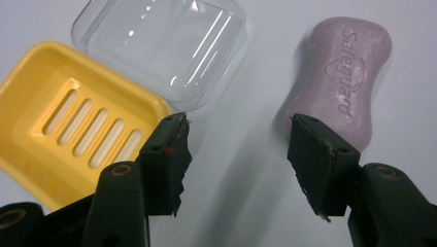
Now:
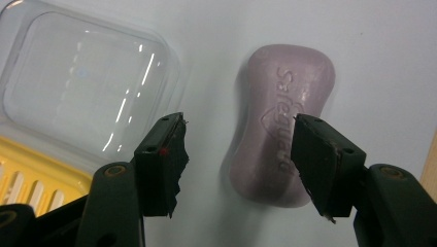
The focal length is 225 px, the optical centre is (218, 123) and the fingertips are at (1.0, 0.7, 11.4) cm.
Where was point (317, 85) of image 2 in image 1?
[379, 47]
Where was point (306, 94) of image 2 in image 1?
[368, 51]
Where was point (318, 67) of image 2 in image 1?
[380, 32]
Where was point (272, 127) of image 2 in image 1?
[334, 75]
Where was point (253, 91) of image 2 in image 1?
[317, 48]
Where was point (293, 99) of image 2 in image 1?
[355, 54]
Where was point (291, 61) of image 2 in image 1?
[356, 25]
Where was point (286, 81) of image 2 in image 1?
[350, 40]
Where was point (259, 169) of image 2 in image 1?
[319, 108]
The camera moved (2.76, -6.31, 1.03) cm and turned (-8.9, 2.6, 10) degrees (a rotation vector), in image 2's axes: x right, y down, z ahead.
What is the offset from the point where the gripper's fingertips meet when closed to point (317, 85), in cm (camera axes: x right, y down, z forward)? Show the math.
In image 1: (379, 47)
Lens distortion: small
Without the rotation = (379, 47) rotated by (8.9, -2.6, -10) degrees = (356, -19)
Parallax in y = -19 − 85 = -104 px
Pixels from centre = -19 − 123 = -142 px
Depth = (focal length × move down − pixels from centre × move ahead) ÷ parallax = (225 × (-6.31) − (-142) × 1.03) ÷ (-104) = (-1419.75 − (-146.26)) ÷ (-104) = -1273.49 ÷ (-104) = 12.2 cm
Right of the camera = (x − centre x) × depth ÷ focal length = (317 − 218) × 12.2 ÷ 225 = 5.4 cm
Down from the camera = (y − centre y) × depth ÷ focal length = (85 − 123) × 12.2 ÷ 225 = -2.1 cm
Offset = (right, down, depth) − fingertips = (5.4, -2.1, 12.2) − (1.0, 0.7, 11.4) = (4.4, -2.8, 0.8) cm
Between the fingers? no
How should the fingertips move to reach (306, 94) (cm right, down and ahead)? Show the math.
In image 1: (368, 51)
Lens distortion: small
Without the rotation = (368, 51) rotated by (8.9, -2.6, -10) degrees = (346, -13)
Parallax in y = -13 − 94 = -107 px
Pixels from centre = -13 − 123 = -136 px
Depth = (focal length × move down − pixels from centre × move ahead) ÷ parallax = (225 × (-6.31) − (-136) × 1.03) ÷ (-107) = (-1419.75 − (-140.08)) ÷ (-107) = -1279.67 ÷ (-107) = 12.0 cm
Right of the camera = (x − centre x) × depth ÷ focal length = (306 − 218) × 12.0 ÷ 225 = 4.7 cm
Down from the camera = (y − centre y) × depth ÷ focal length = (94 − 123) × 12.0 ÷ 225 = -1.5 cm
Offset = (right, down, depth) − fingertips = (4.7, -1.5, 12.0) − (1.0, 0.7, 11.4) = (3.7, -2.2, 0.6) cm
Between the fingers? no
